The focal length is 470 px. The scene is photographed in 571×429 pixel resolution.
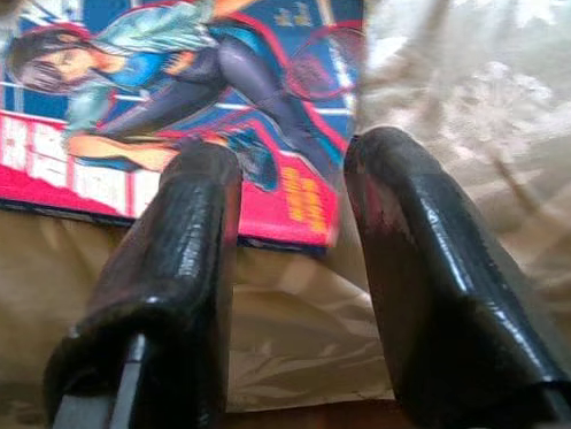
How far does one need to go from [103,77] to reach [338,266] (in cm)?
17.6

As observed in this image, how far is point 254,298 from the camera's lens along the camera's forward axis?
238 millimetres

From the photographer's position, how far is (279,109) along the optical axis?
25.2 cm

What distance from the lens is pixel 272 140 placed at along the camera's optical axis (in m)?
0.244

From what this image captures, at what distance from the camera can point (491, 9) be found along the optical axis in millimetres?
282

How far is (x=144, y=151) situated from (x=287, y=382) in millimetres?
165

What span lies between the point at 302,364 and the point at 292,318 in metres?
0.044

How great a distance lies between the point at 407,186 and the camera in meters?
0.071

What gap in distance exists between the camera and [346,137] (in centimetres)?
24.3

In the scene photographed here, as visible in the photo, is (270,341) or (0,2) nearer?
(270,341)

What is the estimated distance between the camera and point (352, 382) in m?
0.287

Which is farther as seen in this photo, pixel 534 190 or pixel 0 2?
pixel 0 2

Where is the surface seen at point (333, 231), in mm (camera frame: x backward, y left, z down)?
(-223, -23, 9)

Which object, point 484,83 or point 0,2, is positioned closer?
point 484,83

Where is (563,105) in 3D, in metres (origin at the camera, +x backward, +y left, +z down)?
(-0.246, -0.150, -0.059)

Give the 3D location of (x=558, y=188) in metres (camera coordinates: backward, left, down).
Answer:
(-0.232, -0.139, -0.013)

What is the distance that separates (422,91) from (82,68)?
20.1cm

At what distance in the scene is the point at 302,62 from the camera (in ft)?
0.868

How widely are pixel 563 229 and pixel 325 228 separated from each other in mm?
122

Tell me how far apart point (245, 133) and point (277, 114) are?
21mm

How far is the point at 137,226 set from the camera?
0.230 ft
